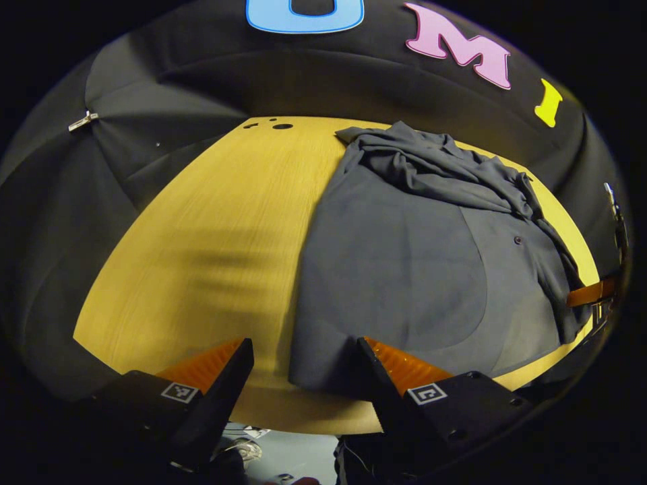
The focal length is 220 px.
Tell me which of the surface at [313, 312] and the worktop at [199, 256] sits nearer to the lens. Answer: the surface at [313, 312]
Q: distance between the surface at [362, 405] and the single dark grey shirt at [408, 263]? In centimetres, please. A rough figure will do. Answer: approximately 15 centimetres
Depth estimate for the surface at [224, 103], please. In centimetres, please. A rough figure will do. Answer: approximately 49 centimetres
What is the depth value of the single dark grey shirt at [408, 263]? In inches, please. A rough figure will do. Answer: approximately 8 inches
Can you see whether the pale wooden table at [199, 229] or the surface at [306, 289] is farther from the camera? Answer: the pale wooden table at [199, 229]
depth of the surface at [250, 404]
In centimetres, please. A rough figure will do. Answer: approximately 11 centimetres
